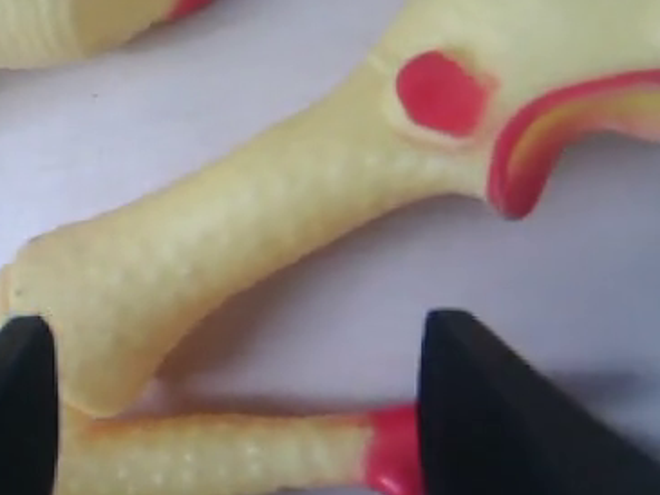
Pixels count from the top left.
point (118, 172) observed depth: 0.207 m
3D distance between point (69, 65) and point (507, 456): 0.158 m
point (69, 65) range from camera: 0.211 m
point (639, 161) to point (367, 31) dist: 0.059 m
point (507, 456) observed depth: 0.091 m
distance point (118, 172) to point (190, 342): 0.043 m
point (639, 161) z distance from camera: 0.172 m
